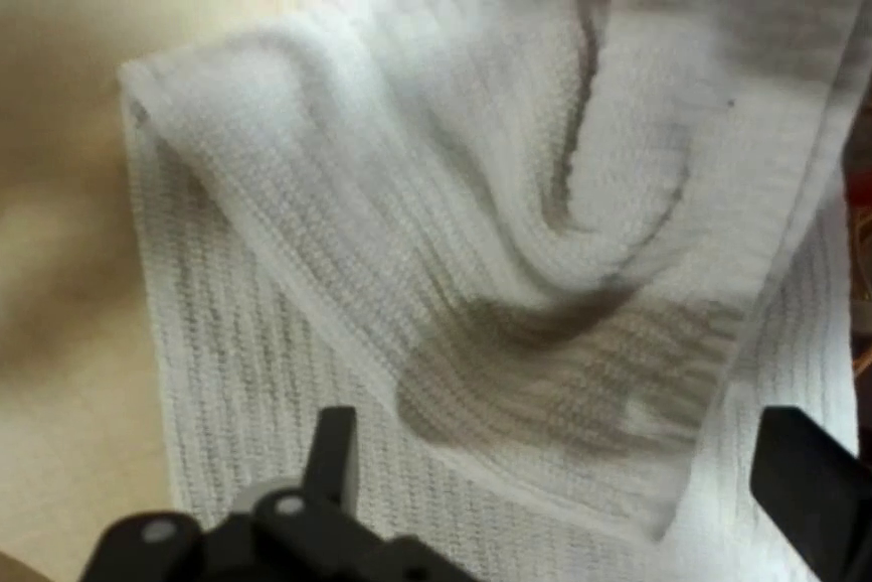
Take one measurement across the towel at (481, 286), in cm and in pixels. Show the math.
Actual size: about 21.4 cm
Endpoints: (145, 269), (848, 306)
Size in pixels = sqrt((848 - 145)^2 + (306 - 269)^2) = 704 px
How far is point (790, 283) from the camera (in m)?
0.23
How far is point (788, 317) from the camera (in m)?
0.23
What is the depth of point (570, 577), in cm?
23.4
